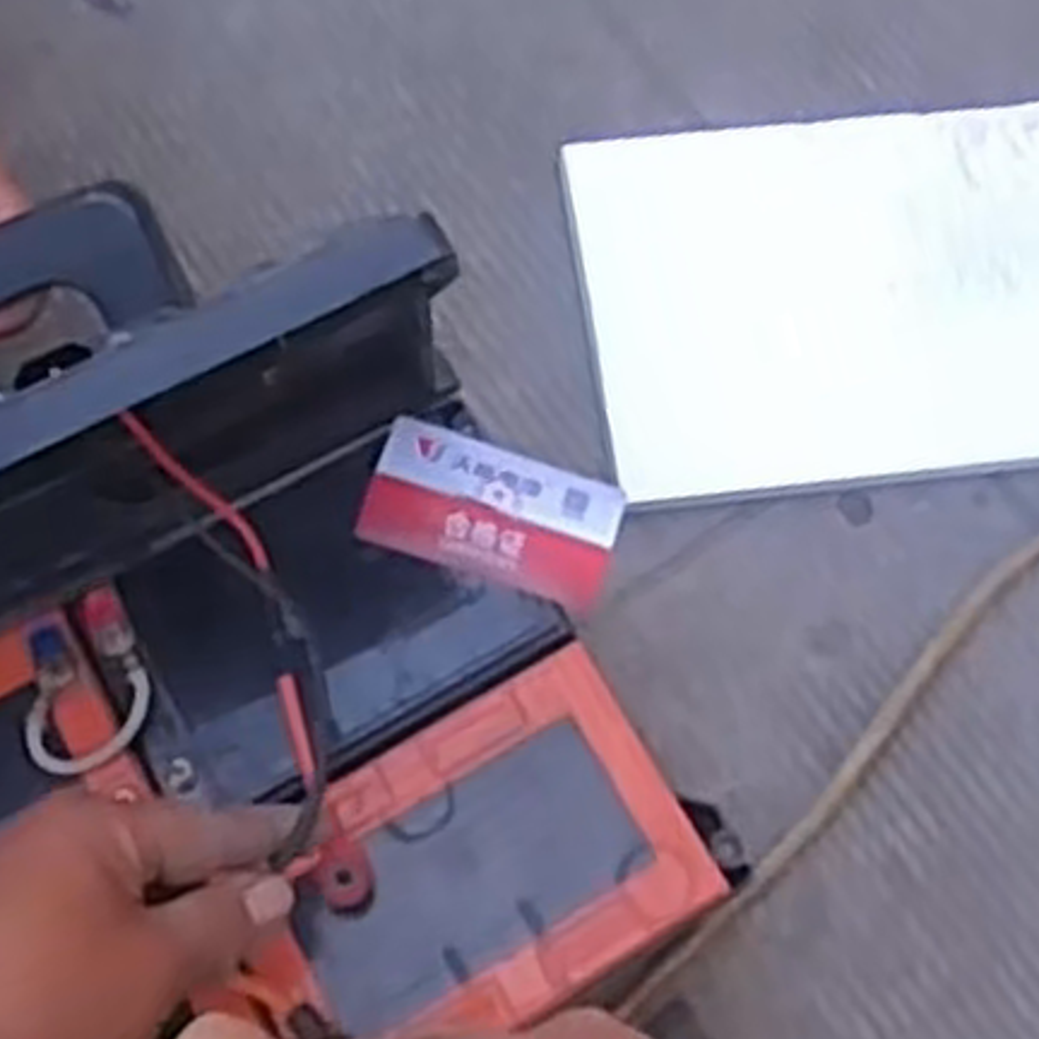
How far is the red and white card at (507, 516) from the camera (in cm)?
63.7
